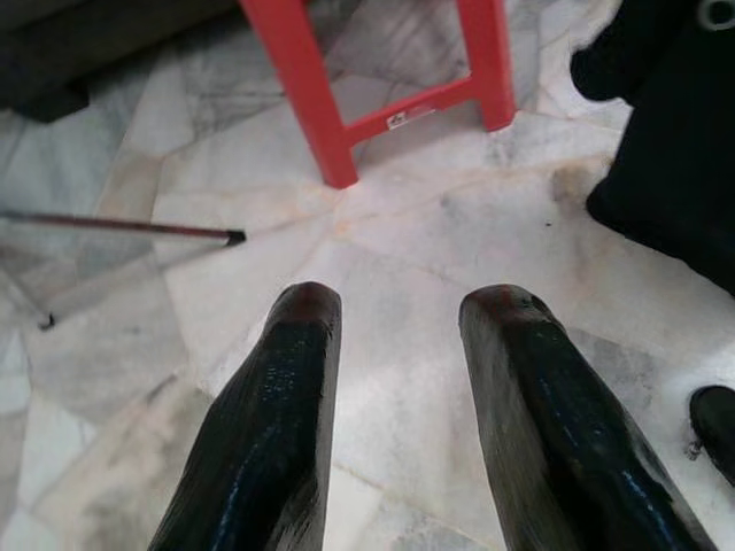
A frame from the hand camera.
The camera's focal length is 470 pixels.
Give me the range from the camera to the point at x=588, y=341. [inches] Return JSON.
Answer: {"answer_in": 25}
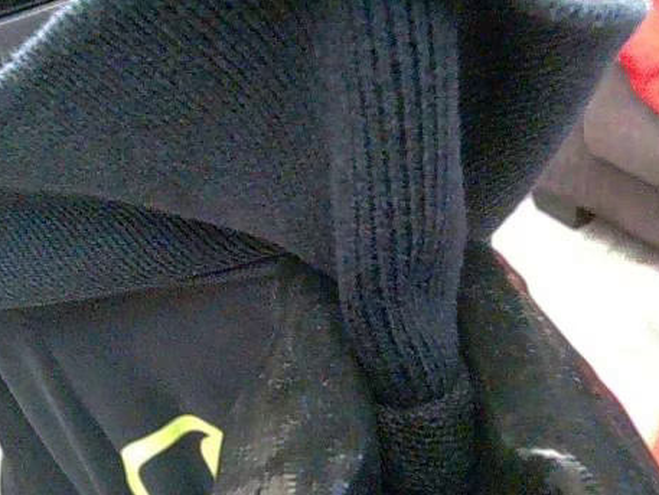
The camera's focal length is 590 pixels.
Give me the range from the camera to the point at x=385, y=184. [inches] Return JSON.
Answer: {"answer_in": 2}
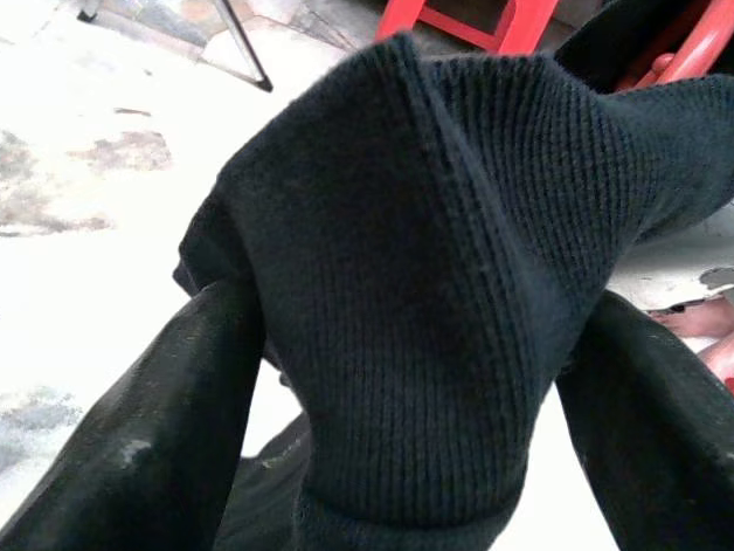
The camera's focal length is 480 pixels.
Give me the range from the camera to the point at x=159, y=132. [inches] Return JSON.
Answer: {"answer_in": 35}
